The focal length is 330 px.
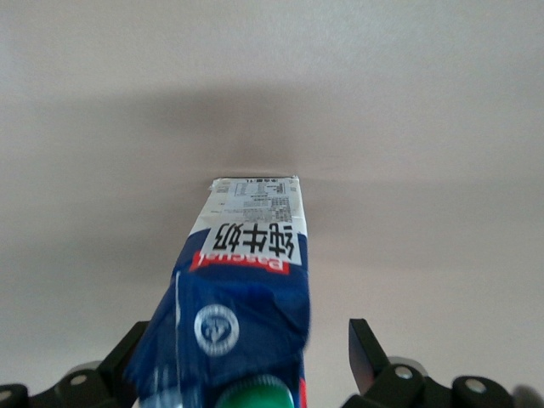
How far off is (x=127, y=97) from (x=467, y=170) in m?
0.287

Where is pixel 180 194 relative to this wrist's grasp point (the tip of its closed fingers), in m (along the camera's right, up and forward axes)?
(-0.071, 0.069, 0.124)

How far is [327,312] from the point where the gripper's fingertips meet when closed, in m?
0.192

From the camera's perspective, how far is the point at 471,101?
25.9 centimetres

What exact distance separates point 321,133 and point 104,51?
0.176 metres

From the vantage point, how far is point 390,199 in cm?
29.0

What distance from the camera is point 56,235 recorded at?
0.302 meters

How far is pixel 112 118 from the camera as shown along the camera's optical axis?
0.262m

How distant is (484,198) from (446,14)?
0.513 ft

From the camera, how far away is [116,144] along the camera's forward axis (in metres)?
0.270

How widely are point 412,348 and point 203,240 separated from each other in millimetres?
303

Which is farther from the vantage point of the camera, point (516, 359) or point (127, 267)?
point (516, 359)

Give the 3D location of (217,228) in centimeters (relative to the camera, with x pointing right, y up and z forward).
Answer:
(-3.1, -1.2, 17.7)

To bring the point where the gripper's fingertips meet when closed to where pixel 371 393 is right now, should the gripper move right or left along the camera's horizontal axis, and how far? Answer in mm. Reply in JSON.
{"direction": "right", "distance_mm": 38}

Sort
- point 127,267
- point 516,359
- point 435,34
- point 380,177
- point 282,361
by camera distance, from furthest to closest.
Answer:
point 516,359 > point 127,267 > point 380,177 > point 435,34 > point 282,361

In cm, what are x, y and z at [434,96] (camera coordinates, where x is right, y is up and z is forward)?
(12.6, 8.6, 25.7)

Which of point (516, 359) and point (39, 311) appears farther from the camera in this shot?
point (516, 359)

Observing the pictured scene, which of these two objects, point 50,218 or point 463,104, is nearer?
point 463,104

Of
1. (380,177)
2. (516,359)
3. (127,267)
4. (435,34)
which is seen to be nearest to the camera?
(435,34)

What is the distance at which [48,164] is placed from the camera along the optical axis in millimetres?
276

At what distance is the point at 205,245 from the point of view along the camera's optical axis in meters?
0.156

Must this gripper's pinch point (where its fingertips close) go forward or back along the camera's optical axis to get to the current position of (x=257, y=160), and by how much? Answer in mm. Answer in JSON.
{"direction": "forward", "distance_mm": 112}

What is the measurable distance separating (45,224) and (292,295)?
0.277 meters

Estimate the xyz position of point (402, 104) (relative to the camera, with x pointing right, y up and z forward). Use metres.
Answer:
(0.102, 0.080, 0.260)

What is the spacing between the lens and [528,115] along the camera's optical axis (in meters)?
0.263

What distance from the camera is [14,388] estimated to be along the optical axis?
0.325 ft

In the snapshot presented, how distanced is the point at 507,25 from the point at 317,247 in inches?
8.91
